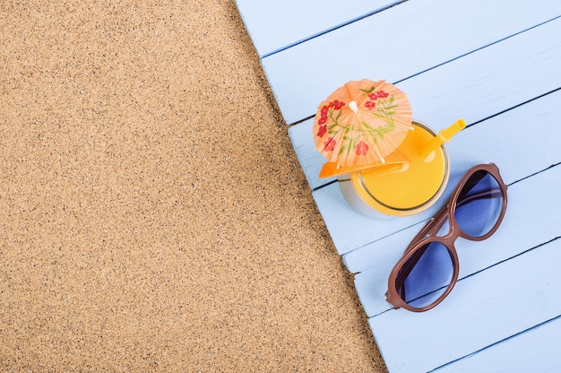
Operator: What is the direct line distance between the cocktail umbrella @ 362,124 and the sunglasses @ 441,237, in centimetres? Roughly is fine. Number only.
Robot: 15
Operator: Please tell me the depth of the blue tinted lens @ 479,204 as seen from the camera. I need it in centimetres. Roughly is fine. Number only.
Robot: 66
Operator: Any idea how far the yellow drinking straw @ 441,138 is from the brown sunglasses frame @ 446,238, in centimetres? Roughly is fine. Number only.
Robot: 11
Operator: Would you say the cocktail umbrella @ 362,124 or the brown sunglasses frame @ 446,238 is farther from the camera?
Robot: brown sunglasses frame
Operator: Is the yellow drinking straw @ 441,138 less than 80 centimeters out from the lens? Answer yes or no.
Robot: yes
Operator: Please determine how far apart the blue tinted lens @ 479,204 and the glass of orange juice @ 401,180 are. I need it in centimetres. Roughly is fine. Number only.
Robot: 9
